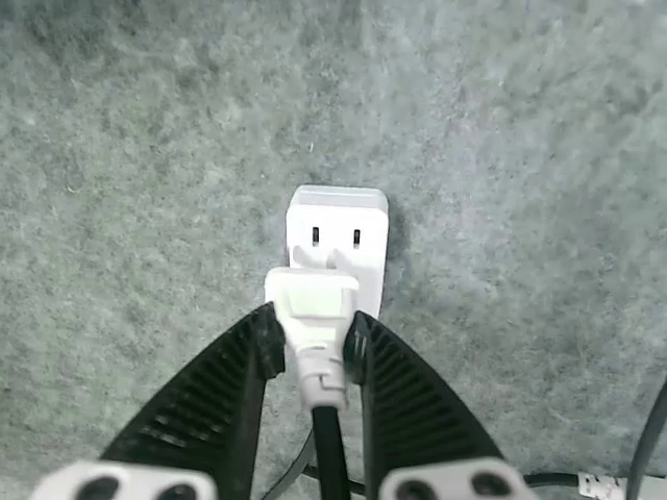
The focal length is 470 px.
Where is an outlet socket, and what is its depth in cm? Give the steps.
Location: (336, 214)
Opposite edges: (287, 243), (386, 254)
Apparent size = sqrt((386 - 287)**2 + (254 - 243)**2) = 100 px
True size ~ 3.0 cm
Distance from the camera = focal length * true size / apparent size = 470 * 3.0 / 100 = 14.1 cm
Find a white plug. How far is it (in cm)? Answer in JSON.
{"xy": [311, 297], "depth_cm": 12.6}
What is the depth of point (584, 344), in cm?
17.7
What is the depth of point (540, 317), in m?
0.173
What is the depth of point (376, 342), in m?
0.115
